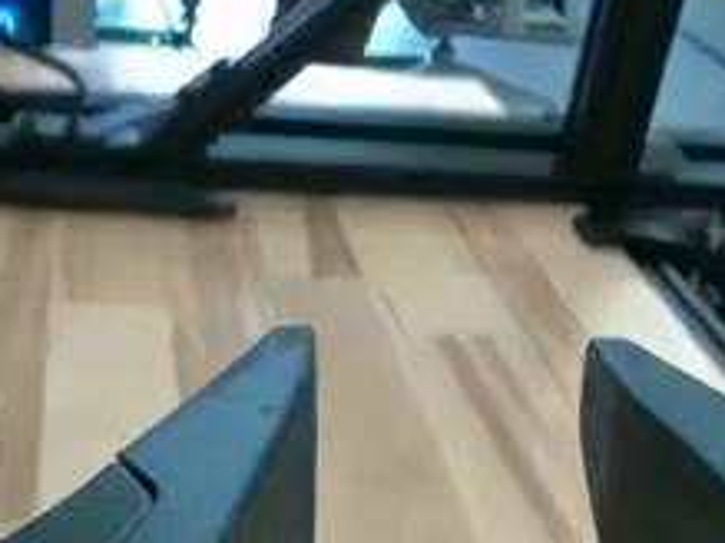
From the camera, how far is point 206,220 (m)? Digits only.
0.50
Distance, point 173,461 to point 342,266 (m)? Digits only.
0.40
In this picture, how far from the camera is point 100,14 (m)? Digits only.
2.14
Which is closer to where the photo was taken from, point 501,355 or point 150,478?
point 150,478
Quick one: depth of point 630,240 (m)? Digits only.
0.54
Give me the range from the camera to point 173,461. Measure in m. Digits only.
0.07
